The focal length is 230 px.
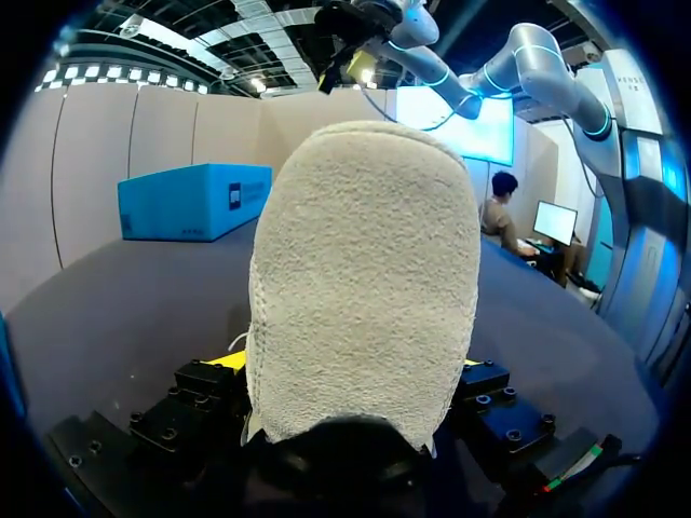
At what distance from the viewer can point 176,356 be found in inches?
4.75

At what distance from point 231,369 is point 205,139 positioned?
263.7 cm

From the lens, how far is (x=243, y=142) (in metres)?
2.18

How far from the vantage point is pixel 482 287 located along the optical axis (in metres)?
0.26

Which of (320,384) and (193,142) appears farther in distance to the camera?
(193,142)

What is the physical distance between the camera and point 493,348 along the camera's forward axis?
0.15 m

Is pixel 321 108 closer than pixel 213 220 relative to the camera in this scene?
No

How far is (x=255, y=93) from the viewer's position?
3.86m

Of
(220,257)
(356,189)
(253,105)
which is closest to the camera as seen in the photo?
(356,189)

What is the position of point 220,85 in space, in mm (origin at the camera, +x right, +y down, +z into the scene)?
(-2745, -4005, 3372)

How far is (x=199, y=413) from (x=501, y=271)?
1.388ft

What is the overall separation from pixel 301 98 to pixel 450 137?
1.64m

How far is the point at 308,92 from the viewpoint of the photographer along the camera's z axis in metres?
1.99

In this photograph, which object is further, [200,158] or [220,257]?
[200,158]

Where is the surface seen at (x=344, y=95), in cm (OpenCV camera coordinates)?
(1.6, -175.6, 190.3)

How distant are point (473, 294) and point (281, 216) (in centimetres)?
5.1

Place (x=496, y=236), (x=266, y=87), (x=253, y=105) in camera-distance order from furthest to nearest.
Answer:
(x=266, y=87) > (x=253, y=105) > (x=496, y=236)

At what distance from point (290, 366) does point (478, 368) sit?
2.79 inches

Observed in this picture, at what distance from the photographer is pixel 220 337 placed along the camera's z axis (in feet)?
0.49

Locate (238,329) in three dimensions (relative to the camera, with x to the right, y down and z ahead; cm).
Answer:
(-8.4, 5.2, 16.3)

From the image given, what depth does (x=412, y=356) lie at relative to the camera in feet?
0.16

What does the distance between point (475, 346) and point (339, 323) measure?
163 millimetres

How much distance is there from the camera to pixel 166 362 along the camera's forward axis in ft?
0.37
